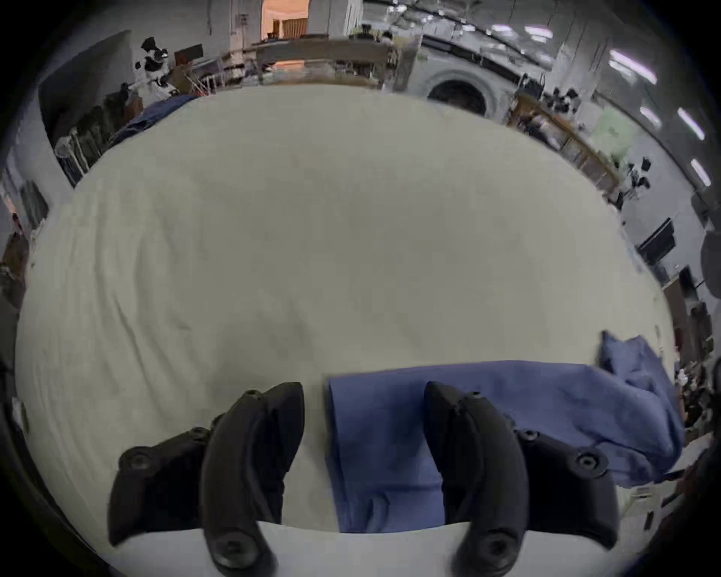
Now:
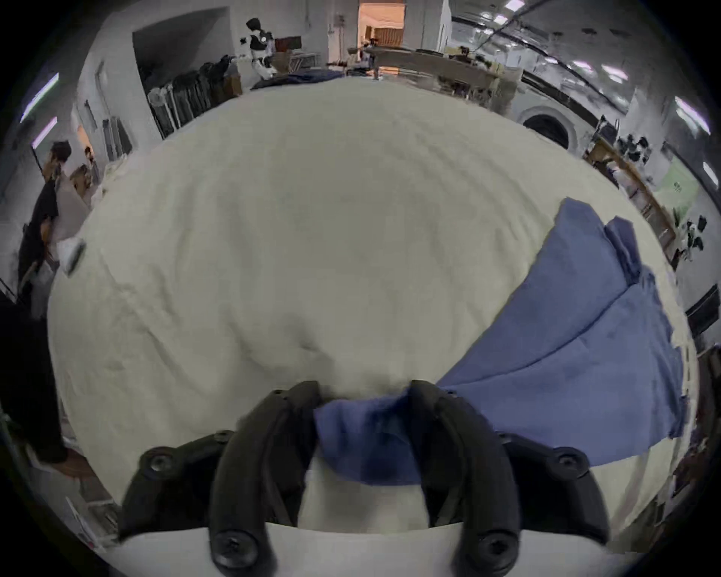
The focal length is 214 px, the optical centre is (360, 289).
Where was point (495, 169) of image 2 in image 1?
[269, 257]
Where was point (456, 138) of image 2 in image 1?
[228, 195]
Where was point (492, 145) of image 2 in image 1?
[310, 168]
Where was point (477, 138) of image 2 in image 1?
[283, 165]
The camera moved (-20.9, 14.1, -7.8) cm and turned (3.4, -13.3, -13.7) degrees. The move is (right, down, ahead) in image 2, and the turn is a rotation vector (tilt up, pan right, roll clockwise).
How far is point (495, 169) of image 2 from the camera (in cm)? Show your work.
Same point in image 1: (269, 257)
Lens distortion: too large to triangulate
Depth ≈ 22.7 cm
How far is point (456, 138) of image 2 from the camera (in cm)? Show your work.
Same point in image 1: (228, 195)
Lens distortion: too large to triangulate
Depth ≈ 26.2 cm
